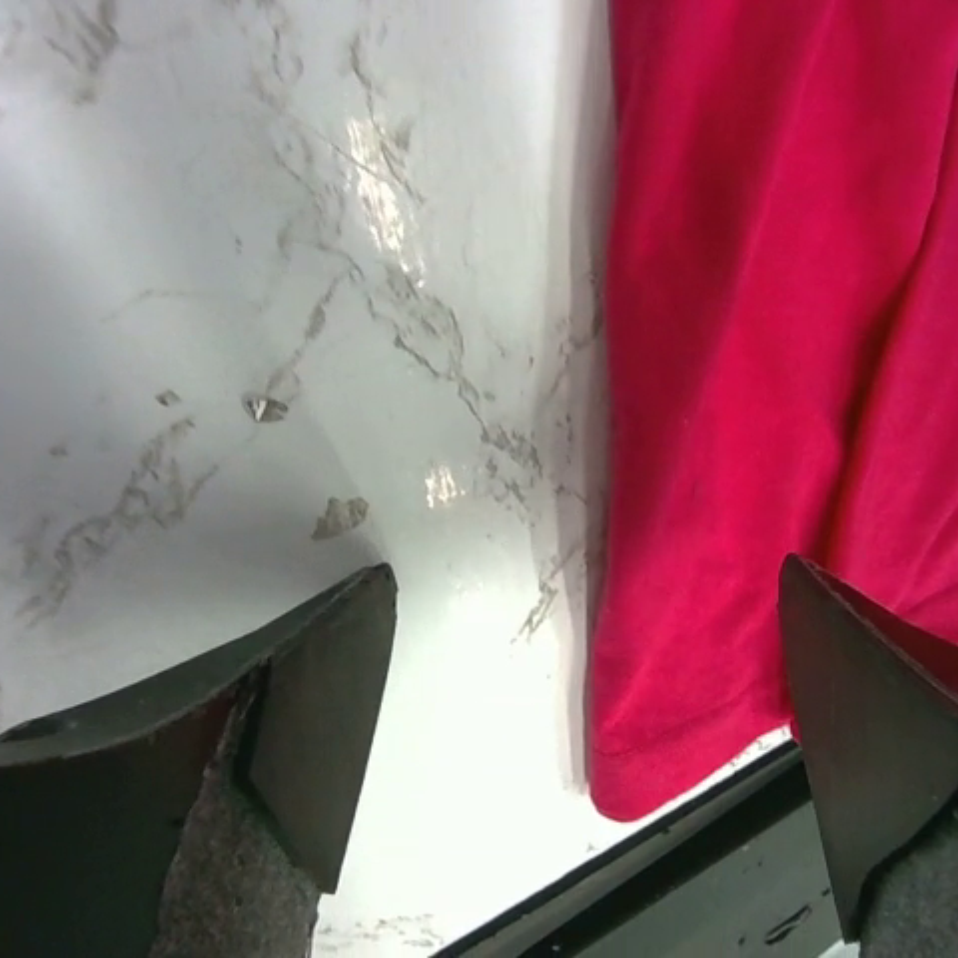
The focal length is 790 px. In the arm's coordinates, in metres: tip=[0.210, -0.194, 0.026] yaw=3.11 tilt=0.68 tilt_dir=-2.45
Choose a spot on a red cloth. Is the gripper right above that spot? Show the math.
Red cloth: pixel (891, 208)
Where the gripper would land: (528, 531)
Offset right in the picture ≈ 0.084 m
Offset up in the picture ≈ 0.061 m
Picture right, in the arm's axes = (cos(yaw), sin(yaw)) = (cos(3.11), sin(3.11)) = (-1.000, 0.032)
Picture up, in the arm's axes = (-sin(yaw), cos(yaw)) = (-0.032, -1.000)
Move = offset right · picture right + offset up · picture up = 0.084 · (-1.000, 0.032) + 0.061 · (-0.032, -1.000) = (-0.086, -0.058) m
Target = tip + move = (0.210, -0.194) + (-0.086, -0.058) = (0.124, -0.252) m
Distance to move = √((-0.086)² + (-0.058)²) = 0.104 m
Lined up (within 0.02 m)? 0.104 ≥ 0.02, so no
